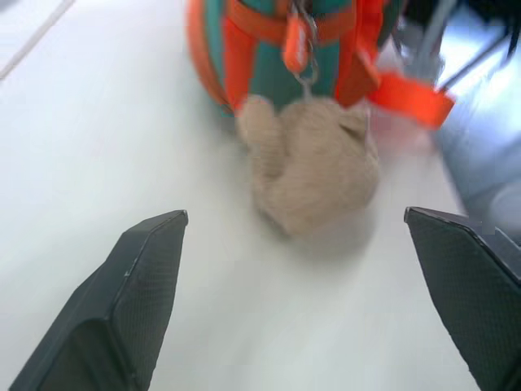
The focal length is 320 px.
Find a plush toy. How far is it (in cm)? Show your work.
Position in the image: (313, 150)
Edges: (252, 171), (373, 143)
Apparent size = sqrt((373 - 252)^2 + (171 - 143)^2) = 124 px
Actual size ≈ 6.8 cm
Depth = focal length * actual size / apparent size = 320 * 6.8 / 124 = 17.5 cm
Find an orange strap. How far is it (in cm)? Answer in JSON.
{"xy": [259, 20], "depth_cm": 15.6}
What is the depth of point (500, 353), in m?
0.063
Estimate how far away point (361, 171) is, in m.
0.167
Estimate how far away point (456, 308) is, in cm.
7.7
